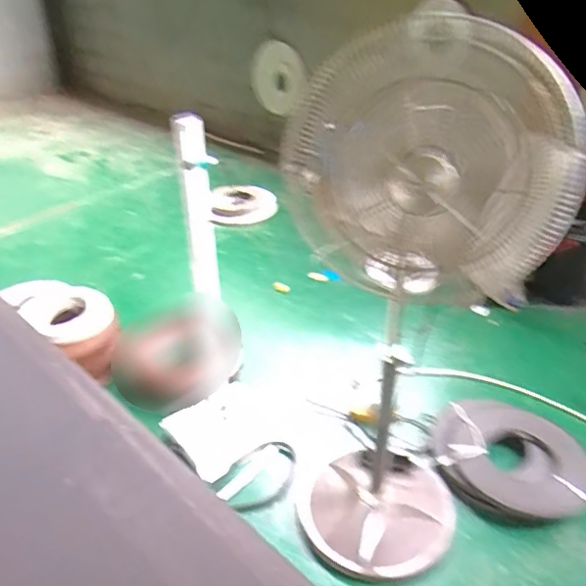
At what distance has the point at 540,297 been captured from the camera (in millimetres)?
2359

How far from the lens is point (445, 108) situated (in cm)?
94.9

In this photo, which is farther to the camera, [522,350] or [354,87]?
[522,350]

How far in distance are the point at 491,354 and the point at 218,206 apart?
1.456 metres

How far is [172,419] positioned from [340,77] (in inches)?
49.59

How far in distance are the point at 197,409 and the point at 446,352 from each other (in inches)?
41.42

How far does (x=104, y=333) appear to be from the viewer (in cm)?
190.2

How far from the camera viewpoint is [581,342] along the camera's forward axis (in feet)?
7.063

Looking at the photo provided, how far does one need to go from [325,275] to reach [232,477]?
3.594 ft

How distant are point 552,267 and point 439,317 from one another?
1.690 feet

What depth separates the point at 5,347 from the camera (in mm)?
824

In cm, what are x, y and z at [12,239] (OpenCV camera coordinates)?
(-118.9, -22.6, 237.4)

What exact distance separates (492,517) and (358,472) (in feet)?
1.339

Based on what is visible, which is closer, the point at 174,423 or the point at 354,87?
the point at 354,87

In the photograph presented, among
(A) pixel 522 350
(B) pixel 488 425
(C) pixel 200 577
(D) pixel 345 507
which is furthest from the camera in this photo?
(A) pixel 522 350

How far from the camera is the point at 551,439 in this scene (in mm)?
1662

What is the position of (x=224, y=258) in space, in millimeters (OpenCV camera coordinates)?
(-310, -159, 2555)

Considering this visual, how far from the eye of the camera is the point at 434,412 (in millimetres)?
1943

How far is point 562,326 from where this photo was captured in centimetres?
222.5

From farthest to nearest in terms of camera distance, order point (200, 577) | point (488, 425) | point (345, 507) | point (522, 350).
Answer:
point (522, 350)
point (488, 425)
point (345, 507)
point (200, 577)

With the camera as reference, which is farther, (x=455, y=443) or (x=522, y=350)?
(x=522, y=350)

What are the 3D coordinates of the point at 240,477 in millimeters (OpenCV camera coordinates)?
(-155, 547, 1672)

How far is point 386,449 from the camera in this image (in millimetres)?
1633
